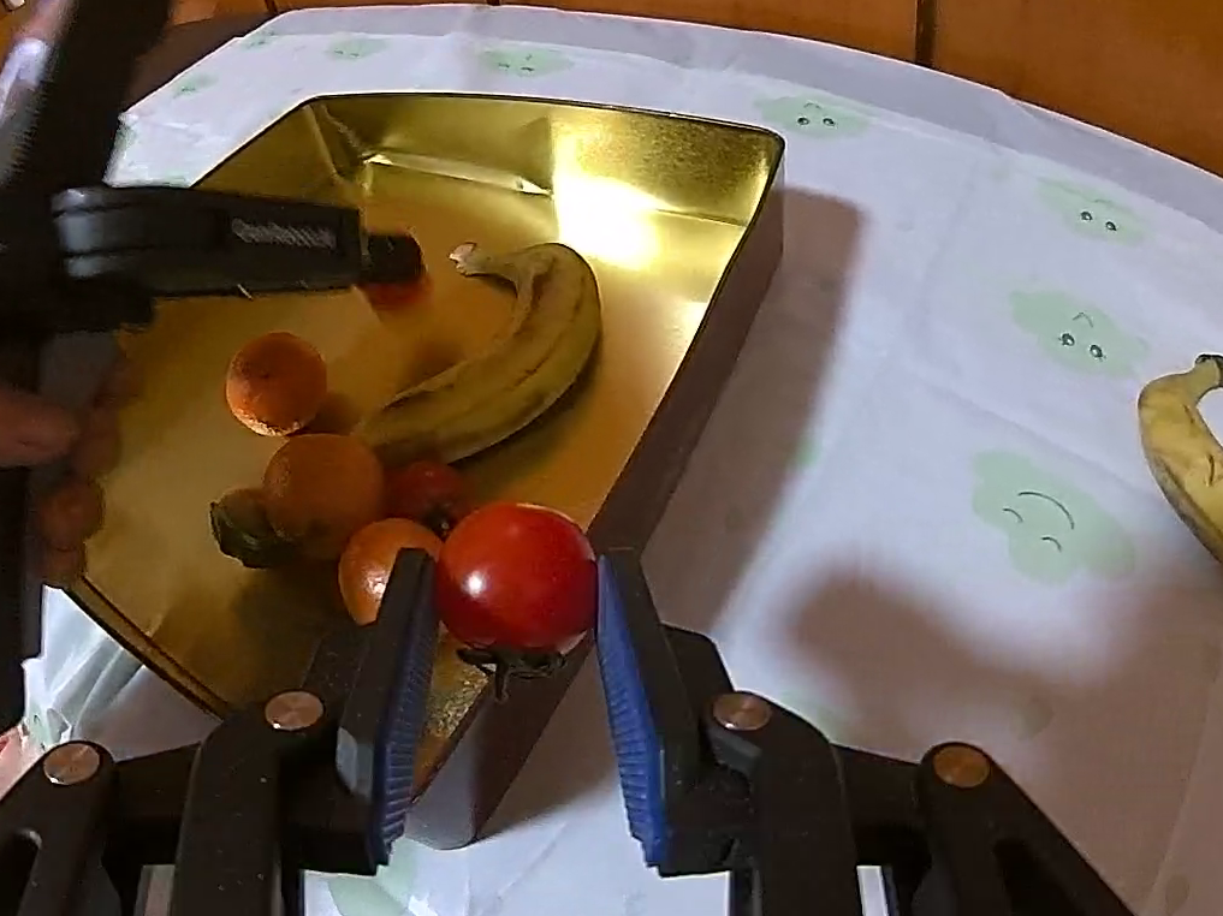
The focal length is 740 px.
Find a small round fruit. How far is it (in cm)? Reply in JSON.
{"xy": [273, 387], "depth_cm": 26.5}
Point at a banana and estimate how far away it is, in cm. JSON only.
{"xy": [520, 376], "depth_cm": 24.8}
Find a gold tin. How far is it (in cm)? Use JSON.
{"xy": [674, 208], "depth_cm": 32.8}
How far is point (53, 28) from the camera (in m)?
0.134
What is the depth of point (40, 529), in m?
0.153
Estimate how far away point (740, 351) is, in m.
0.268
